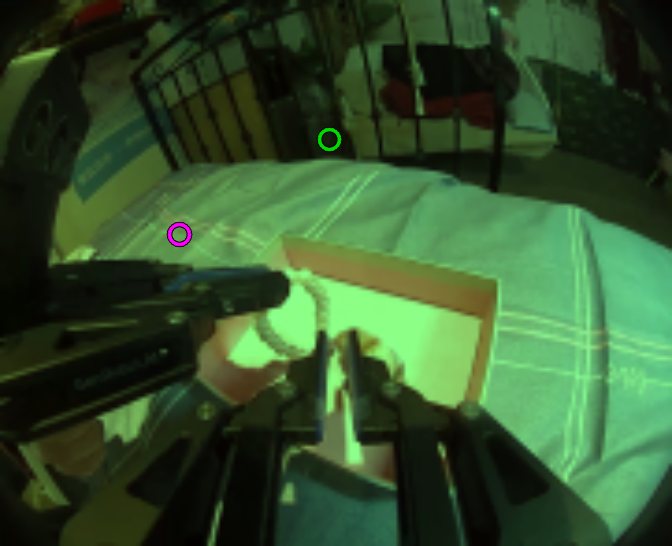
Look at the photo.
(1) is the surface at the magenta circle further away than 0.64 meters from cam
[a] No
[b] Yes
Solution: [a] No
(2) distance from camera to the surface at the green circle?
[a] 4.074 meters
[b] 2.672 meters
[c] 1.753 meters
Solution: [c] 1.753 meters
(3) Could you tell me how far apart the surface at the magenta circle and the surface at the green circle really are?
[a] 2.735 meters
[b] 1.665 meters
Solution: [b] 1.665 meters
